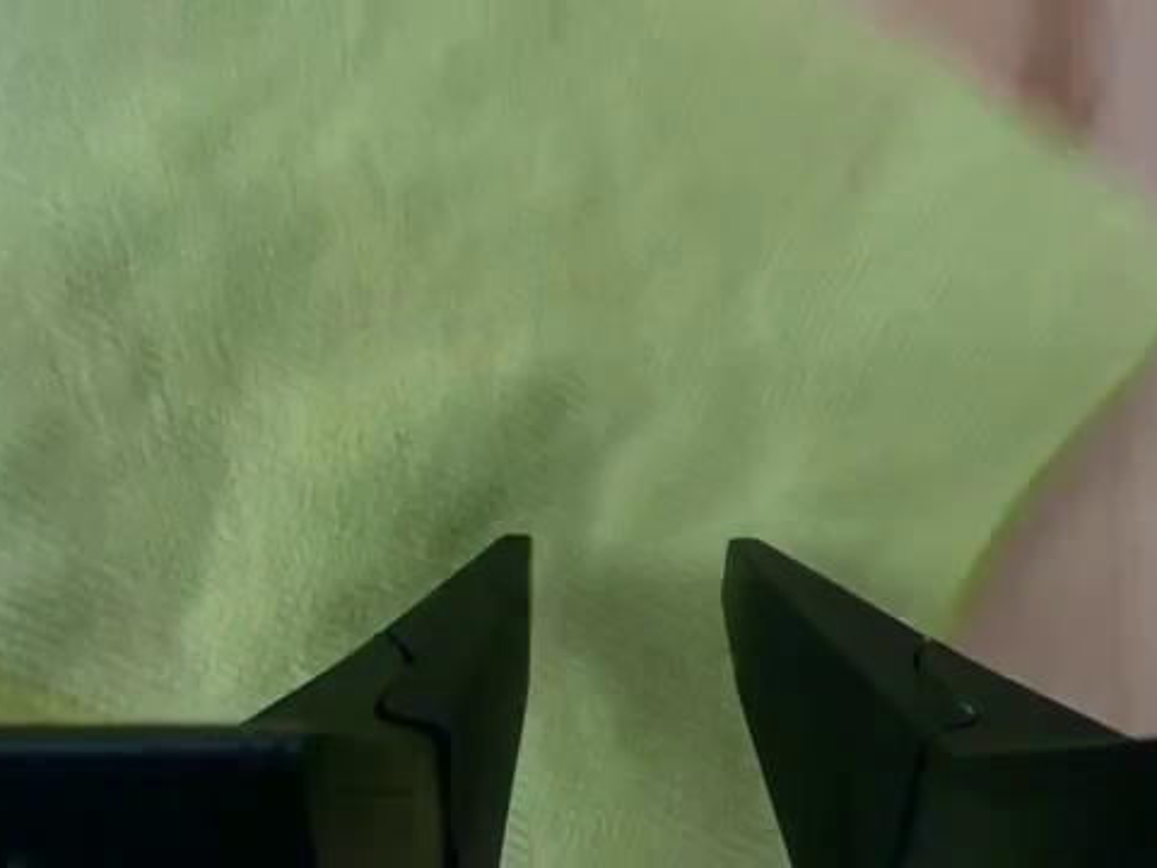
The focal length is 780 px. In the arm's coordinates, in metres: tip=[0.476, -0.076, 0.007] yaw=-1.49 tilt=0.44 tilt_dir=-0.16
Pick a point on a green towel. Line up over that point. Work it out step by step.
Green towel: pixel (312, 288)
Spot straight below the gripper: (622, 567)
Error right in the image ≈ -0.050 m
Error up in the image ≈ 0.044 m
Image right, in the arm's axes = (cos(yaw), sin(yaw)) = (cos(-1.49), sin(-1.49)) = (0.081, -0.997)
Image up, in the arm's axes = (-sin(yaw), cos(yaw)) = (0.997, 0.081)
Move = error right × image right + error up × image up = -0.050 × (0.081, -0.997) + 0.044 × (0.997, 0.081) = (0.040, 0.053) m
Target = tip + move = (0.476, -0.076) + (0.040, 0.053) = (0.516, -0.023) m
Length of the move = √(0.040² + 0.053²) = 0.066 m
Lined up before moving (within 0.02 m)? 0.066 ≥ 0.02, so no
